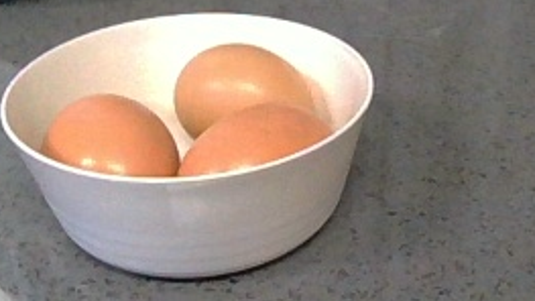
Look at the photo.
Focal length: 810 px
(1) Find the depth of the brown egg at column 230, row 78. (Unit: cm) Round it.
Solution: About 28 centimetres.
